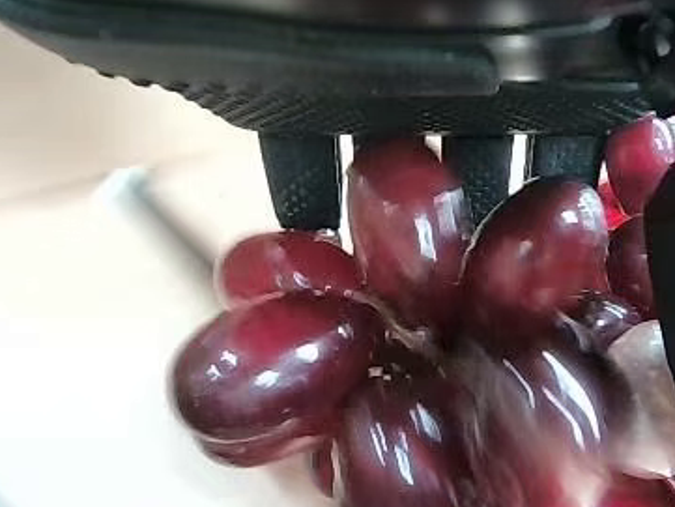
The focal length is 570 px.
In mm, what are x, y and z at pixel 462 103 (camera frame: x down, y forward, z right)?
(-21, 80, 18)

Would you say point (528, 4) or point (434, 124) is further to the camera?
point (434, 124)

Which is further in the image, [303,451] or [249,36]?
[303,451]

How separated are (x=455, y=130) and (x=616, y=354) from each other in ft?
0.147

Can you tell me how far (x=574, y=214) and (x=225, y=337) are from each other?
0.057 meters

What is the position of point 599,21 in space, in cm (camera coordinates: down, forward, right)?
(-2.3, 5.5, 2.6)

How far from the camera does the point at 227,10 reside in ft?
0.202

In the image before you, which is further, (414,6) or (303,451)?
(303,451)

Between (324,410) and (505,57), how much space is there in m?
0.057

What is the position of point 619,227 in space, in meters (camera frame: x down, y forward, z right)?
(-0.005, 0.093, 0.049)

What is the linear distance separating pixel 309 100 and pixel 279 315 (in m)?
0.032

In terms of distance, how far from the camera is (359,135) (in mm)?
100

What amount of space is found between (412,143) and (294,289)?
32 millimetres

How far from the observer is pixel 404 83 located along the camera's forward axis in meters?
0.064

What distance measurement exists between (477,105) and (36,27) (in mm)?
52

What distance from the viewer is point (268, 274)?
0.337ft

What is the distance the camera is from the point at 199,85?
72mm

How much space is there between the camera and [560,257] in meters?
0.084

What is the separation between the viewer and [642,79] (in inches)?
2.41

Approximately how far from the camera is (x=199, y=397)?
0.278 ft

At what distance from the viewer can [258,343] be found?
0.285ft
